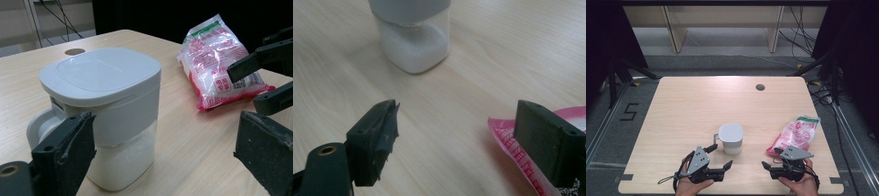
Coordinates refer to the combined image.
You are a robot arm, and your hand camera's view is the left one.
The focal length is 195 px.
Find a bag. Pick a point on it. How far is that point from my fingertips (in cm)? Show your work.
Where the fingertips would meet: at (166, 120), depth: about 11.4 cm
Bag: at (220, 63), depth: about 31.5 cm
Ahead = object depth - fingertip depth = 31.5 - 11.4 = 20.1 cm
Right of the fingertips: about 10.6 cm
Down from the fingertips: about -8.0 cm
Distance = sqrt(ahead^2 + right^2 + down^2) = sqrt(20.1^2 + 10.6^2 + (-8.0)^2) = 24.1 cm
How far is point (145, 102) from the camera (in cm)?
14.9
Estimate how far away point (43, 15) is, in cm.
143.6
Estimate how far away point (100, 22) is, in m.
1.446
